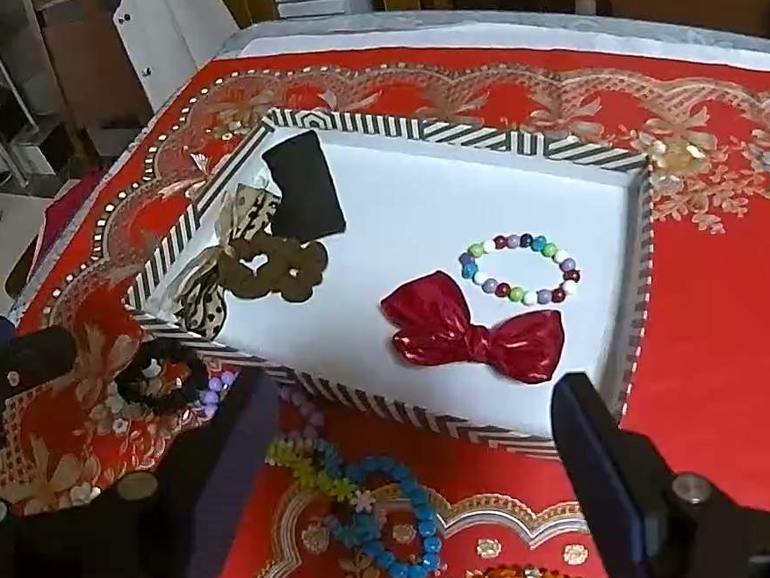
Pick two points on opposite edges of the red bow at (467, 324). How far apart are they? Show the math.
Actual span ≈ 11.0 cm
Endpoints: (383, 310), (562, 340)
Span in the image = sqrt((562 - 383)^2 + (340 - 310)^2) = 181 px
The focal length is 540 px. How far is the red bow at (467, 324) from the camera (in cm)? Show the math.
Distance from the camera = focal length * actual span / span in the image = 540 * 11.0 / 181 = 32.8 cm
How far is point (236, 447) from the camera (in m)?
0.094
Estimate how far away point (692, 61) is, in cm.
51.1
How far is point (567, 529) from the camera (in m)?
0.243
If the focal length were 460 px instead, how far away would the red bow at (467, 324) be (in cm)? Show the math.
Distance from the camera = focal length * actual span / span in the image = 460 * 11.0 / 181 = 28.0 cm
